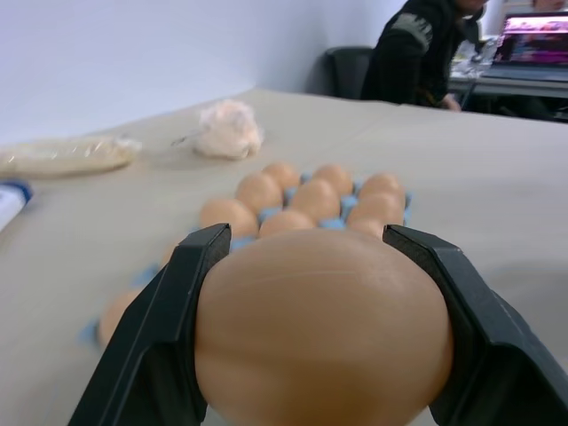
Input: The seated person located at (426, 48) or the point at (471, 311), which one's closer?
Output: The point at (471, 311).
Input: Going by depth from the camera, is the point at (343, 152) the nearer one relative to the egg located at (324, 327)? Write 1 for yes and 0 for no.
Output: 0
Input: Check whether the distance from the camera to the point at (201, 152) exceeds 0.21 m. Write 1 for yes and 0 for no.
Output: 1
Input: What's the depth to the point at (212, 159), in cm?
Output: 48 cm.
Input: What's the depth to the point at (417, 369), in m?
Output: 0.06 m.
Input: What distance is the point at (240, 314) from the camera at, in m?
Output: 0.06 m.
